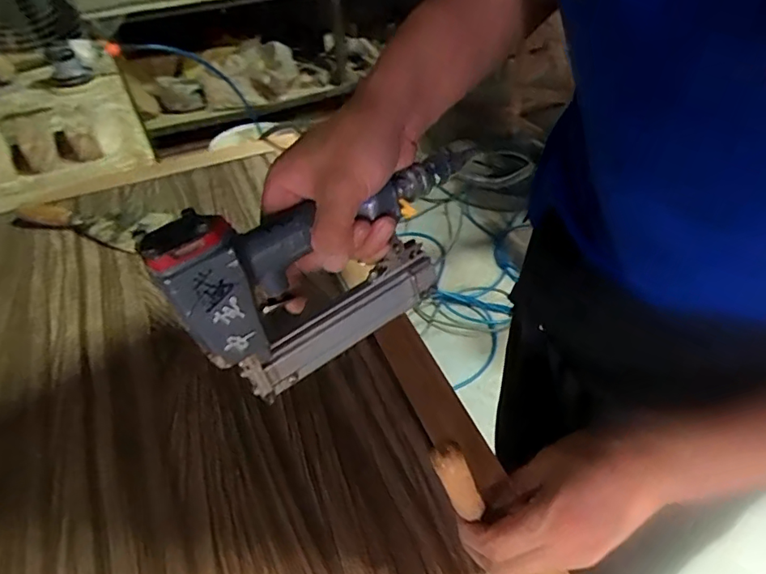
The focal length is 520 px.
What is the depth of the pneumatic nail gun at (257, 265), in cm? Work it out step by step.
Edge pixels: (186, 331), (463, 152)
True size ≈ 24.0 cm
Size in pixels = √((463 − 186)² + (331 − 152)²) = 330 px
Distance from the camera = focal length × true size ÷ size in pixels = 520 × 24.0 ÷ 330 = 37.8 cm
